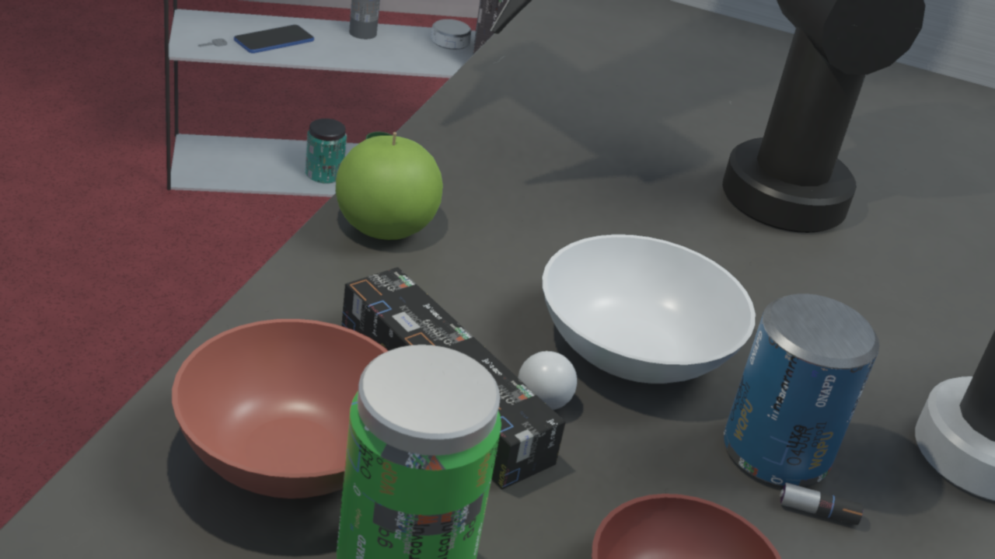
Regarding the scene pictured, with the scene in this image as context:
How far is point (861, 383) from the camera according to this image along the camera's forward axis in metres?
0.77

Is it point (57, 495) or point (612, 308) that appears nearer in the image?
point (57, 495)

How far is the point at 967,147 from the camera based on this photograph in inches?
49.91

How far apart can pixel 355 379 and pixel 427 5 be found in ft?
9.44

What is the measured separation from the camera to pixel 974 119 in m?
1.33

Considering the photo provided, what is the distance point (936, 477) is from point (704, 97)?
1.792 feet

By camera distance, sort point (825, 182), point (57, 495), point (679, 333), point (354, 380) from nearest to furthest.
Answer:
1. point (57, 495)
2. point (354, 380)
3. point (679, 333)
4. point (825, 182)

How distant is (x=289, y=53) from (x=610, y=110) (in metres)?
1.47

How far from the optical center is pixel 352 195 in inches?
37.19

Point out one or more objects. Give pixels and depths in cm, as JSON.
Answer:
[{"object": "bowl", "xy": [646, 307], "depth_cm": 94.8}]

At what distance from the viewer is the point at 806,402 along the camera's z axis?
77.0 centimetres

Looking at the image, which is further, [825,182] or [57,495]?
[825,182]

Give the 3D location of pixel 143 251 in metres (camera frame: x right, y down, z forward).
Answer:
(-0.699, -0.054, 2.454)

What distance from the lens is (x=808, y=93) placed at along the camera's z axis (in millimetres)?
1034

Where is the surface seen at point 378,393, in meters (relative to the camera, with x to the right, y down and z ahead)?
(-0.060, 0.058, 0.629)

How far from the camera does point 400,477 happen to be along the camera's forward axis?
62.3 centimetres

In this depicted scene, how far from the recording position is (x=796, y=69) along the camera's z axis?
3.398 ft

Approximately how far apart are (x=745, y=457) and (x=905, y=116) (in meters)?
0.63
